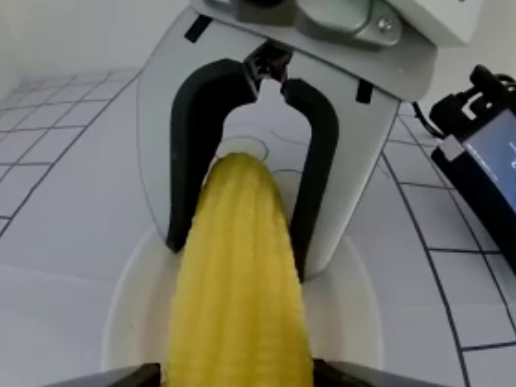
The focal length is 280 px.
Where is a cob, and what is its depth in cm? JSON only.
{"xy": [236, 336], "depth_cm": 8.2}
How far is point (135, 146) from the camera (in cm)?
23.8
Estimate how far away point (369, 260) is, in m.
0.15
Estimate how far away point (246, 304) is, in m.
0.09
